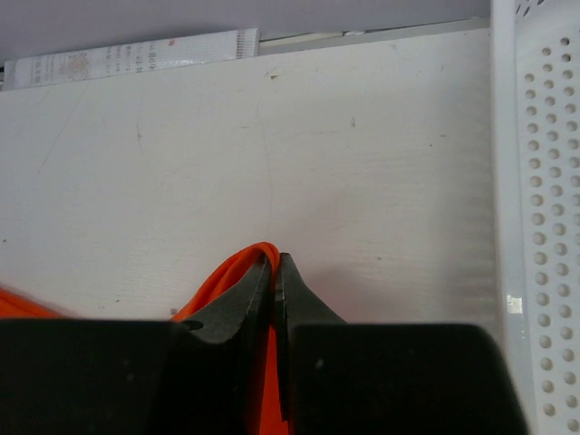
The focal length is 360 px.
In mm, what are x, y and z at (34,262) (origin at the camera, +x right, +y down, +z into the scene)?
(-239, 37, 329)

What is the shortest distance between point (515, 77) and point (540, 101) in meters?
0.095

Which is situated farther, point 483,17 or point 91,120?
point 91,120

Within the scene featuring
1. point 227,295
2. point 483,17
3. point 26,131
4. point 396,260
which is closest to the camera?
point 227,295

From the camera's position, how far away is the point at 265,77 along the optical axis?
296mm

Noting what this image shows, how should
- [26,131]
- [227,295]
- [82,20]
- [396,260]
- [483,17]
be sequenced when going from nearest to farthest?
[227,295]
[396,260]
[483,17]
[82,20]
[26,131]

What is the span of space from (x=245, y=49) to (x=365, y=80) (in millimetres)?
122

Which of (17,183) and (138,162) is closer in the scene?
(138,162)

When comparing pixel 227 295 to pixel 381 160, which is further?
pixel 381 160

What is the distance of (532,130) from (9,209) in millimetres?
459

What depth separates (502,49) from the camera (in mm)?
159

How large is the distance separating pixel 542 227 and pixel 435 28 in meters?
0.170

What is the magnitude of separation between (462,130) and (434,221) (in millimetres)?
67

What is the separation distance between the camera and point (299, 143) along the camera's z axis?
0.275m

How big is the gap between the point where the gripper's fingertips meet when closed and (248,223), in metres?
0.128

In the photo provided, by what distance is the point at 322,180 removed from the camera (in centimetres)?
26.3

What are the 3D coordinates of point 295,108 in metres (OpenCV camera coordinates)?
(0.004, -0.091, 0.282)

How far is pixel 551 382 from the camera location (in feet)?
0.641

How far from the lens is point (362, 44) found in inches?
10.85

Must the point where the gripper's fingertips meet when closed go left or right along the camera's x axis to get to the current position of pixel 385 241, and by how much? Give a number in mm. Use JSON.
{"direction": "right", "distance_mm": 71}

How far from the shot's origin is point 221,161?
29.2 centimetres

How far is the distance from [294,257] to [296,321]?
0.178 m

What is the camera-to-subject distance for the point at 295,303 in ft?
0.299

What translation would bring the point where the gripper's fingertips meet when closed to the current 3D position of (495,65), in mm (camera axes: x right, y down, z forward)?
(99, -88, 10)

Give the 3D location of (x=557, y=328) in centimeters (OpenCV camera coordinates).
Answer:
(15.2, 6.0, 19.9)

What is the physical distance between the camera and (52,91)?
1.209ft

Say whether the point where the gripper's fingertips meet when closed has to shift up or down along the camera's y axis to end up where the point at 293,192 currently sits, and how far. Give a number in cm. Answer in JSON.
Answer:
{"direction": "up", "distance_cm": 3.9}
